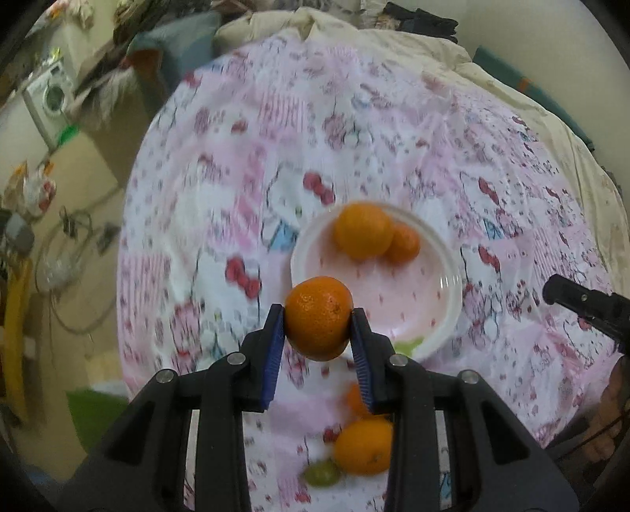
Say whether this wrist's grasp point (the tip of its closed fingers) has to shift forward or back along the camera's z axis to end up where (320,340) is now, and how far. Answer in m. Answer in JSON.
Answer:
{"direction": "back", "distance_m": 0.023}

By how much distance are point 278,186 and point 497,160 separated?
473 mm

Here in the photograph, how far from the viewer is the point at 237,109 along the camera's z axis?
1.102ft

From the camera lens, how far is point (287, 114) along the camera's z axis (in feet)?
1.189

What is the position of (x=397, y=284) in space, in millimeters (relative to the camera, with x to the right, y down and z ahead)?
(94, 37, 271)

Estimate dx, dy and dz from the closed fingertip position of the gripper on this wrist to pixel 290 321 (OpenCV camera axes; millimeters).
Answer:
(-12, -2, -18)

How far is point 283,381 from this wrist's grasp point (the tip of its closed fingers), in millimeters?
113

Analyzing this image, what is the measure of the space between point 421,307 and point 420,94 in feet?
1.707

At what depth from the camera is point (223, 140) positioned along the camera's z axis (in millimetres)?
309

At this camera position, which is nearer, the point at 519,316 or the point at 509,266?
the point at 519,316

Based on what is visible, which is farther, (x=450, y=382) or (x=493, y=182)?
(x=493, y=182)

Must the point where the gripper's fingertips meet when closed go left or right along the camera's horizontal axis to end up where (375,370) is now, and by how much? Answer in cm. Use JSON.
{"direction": "right", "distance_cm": 2.0}

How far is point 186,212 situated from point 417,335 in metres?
0.292

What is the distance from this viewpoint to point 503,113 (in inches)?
21.88

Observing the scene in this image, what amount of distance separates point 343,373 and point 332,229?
156 millimetres

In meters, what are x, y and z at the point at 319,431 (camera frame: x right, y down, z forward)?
(0.003, 0.165, 0.181)

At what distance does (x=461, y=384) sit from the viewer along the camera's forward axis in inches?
2.37

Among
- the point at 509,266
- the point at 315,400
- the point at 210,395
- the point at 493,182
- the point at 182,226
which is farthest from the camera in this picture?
the point at 493,182

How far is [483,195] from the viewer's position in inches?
13.63

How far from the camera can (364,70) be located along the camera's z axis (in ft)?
1.605

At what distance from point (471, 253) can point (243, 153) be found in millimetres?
344

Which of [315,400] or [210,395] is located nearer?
[210,395]

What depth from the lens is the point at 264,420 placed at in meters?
0.175

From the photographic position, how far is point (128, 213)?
24.1 cm

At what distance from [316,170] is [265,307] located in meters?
0.199

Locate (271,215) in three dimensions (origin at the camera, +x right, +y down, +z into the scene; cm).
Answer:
(-5.2, -4.3, 27.5)

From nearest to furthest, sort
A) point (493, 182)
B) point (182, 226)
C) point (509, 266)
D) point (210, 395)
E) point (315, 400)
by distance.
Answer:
1. point (210, 395)
2. point (315, 400)
3. point (182, 226)
4. point (509, 266)
5. point (493, 182)
